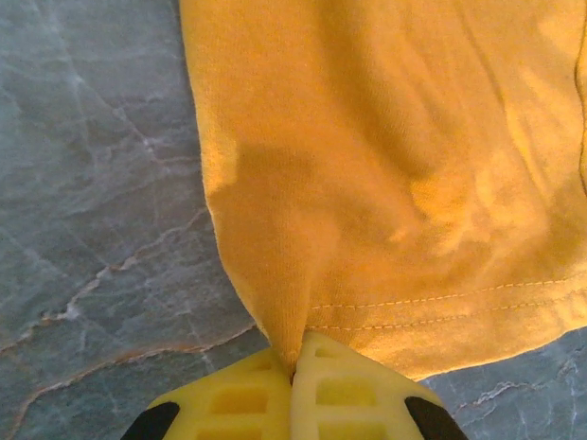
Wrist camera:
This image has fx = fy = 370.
### Which one is deeper in the image, the orange t-shirt at pixel (387, 133) or the point at (475, 313)?
the point at (475, 313)

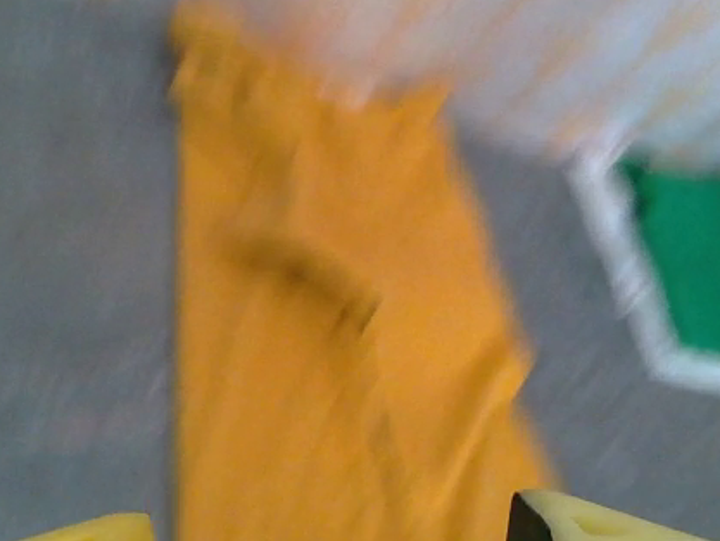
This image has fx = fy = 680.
### Which one is deeper in the image, the point at (285, 168) or the point at (527, 237)?
the point at (527, 237)

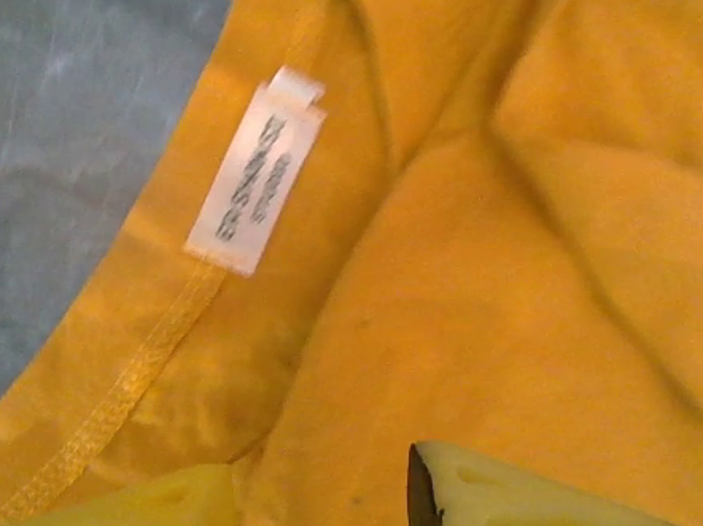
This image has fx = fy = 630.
### Which one is deeper in the image, the point at (691, 488) or the sewn-in label at pixel (258, 174)?
the point at (691, 488)

